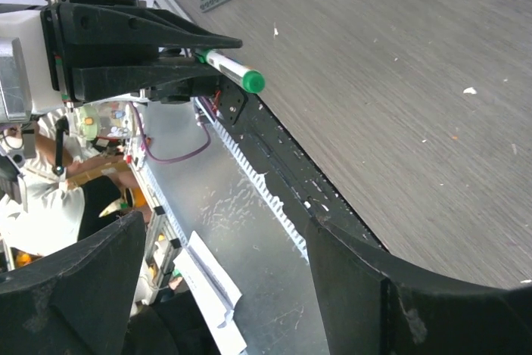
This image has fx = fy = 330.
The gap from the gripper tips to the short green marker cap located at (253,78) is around seventy-nine millimetres.
